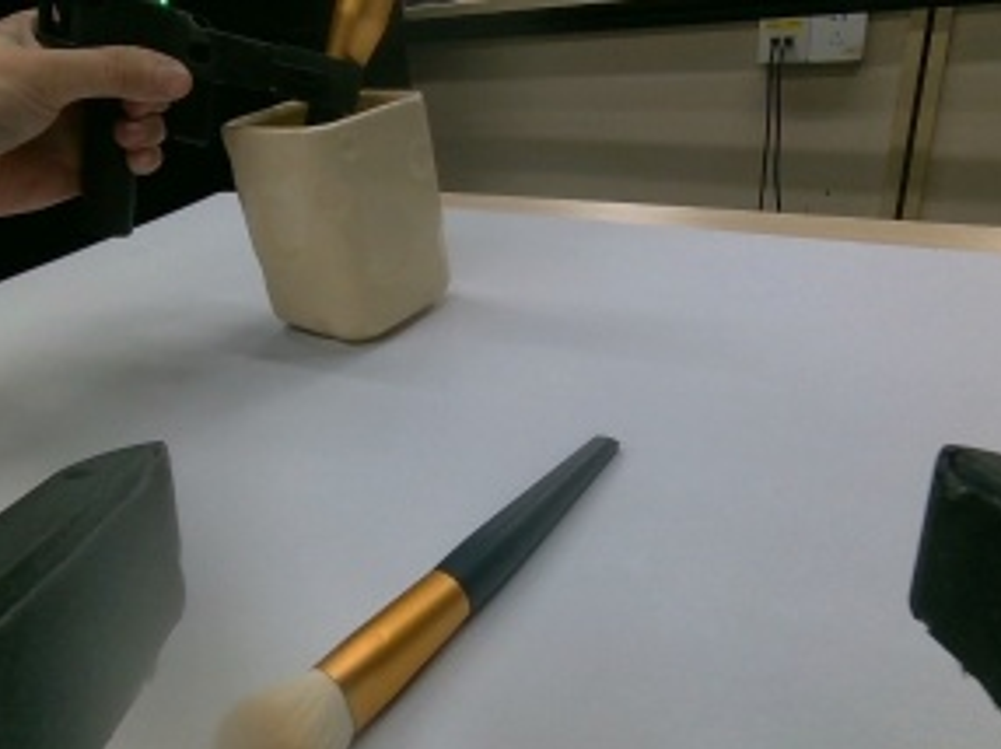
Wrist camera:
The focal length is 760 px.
The actual length of the gold ferrule located at x=397, y=642 is close to four centimetres.
The cream square cup sits thirty-five centimetres from the camera.
The breadth of the gold ferrule located at x=397, y=642 is about two centimetres.
The cream square cup has a width of ten centimetres.
The makeup brush located at x=288, y=729 appears at a camera distance of seventeen centimetres.
